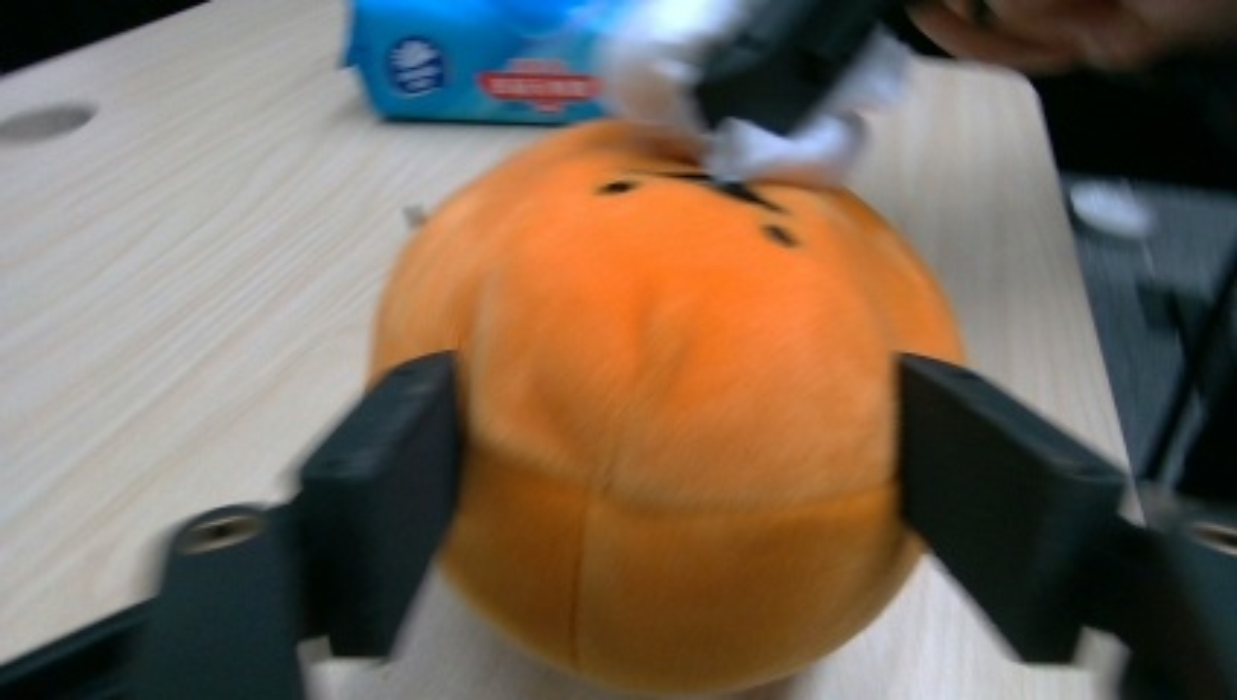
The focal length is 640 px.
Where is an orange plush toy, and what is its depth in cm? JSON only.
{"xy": [672, 409], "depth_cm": 7.4}
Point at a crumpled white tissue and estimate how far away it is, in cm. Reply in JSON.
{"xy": [657, 65], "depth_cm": 10.5}
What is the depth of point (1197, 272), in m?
1.279
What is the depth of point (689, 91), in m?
0.106
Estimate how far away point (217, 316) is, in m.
0.230
